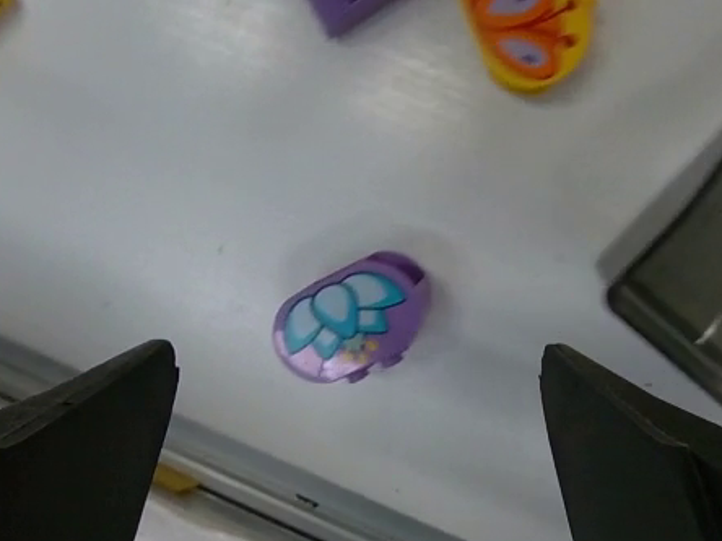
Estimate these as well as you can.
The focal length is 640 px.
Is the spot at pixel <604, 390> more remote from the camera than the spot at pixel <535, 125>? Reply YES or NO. NO.
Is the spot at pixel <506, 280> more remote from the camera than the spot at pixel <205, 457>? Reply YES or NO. NO.
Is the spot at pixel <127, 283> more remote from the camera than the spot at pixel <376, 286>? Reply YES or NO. YES.
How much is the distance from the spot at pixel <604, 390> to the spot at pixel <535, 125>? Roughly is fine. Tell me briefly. About 16 cm apart.
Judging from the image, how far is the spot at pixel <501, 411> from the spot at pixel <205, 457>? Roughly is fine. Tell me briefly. About 14 cm apart.
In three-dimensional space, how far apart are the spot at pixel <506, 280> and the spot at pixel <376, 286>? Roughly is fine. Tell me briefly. Just about 6 cm.
